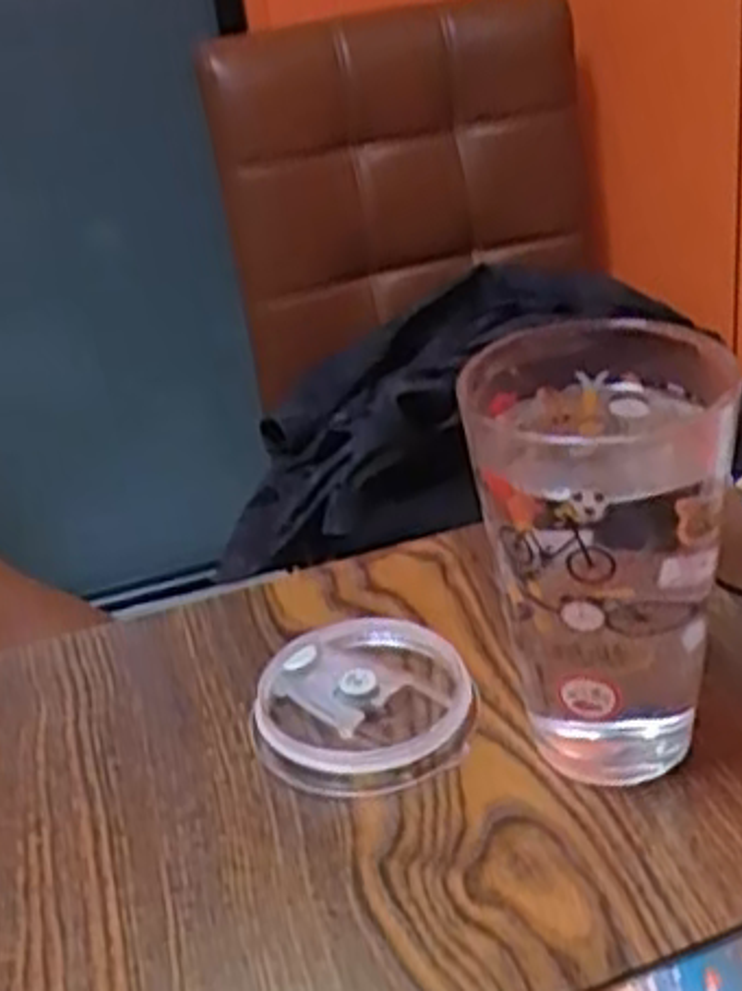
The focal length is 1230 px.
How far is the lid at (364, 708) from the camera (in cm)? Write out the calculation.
Edges: (250, 709), (478, 709)
Real size ≈ 8.6 cm
Apparent size = 478 - 250 = 228 px
Distance = focal length * real size / apparent size = 1230 * 8.6 / 228 = 46.4 cm
